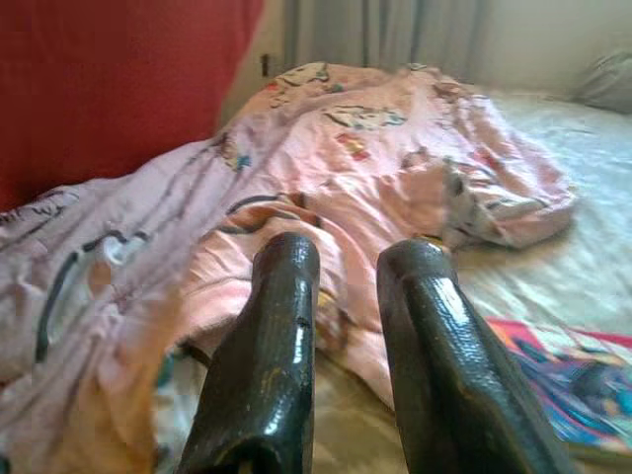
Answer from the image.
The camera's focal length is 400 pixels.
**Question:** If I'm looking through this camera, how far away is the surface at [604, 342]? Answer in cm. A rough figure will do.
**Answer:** 43 cm

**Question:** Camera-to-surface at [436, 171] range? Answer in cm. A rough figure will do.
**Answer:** 53 cm

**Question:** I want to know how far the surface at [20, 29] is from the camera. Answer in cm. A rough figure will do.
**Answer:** 34 cm

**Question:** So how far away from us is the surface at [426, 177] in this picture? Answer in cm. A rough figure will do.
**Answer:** 53 cm

